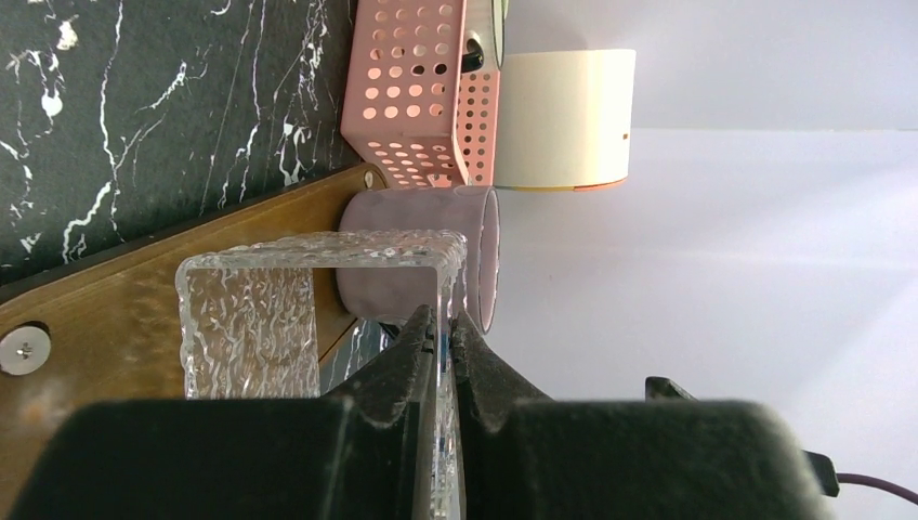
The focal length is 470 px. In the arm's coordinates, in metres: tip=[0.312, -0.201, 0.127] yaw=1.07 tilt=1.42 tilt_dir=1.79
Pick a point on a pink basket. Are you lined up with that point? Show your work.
Pink basket: pixel (422, 140)
Going straight down, the gripper lands at: (204, 305)
Gap right in the picture ≈ 0.166 m
Gap up in the picture ≈ 0.073 m
Picture right, in the arm's axes = (cos(yaw), sin(yaw)) = (cos(1.07), sin(1.07)) = (0.480, 0.877)
Picture up, in the arm's axes = (-sin(yaw), cos(yaw)) = (-0.877, 0.480)
Move = gap right × picture right + gap up × picture up = 0.166 × (0.480, 0.877) + 0.073 × (-0.877, 0.480) = (0.016, 0.181) m
Target = tip + move = (0.312, -0.201) + (0.016, 0.181) = (0.328, -0.020) m
Length of the move = √(0.016² + 0.181²) = 0.182 m
Lined up (within 0.02 m)? 0.182 ≥ 0.02, so no
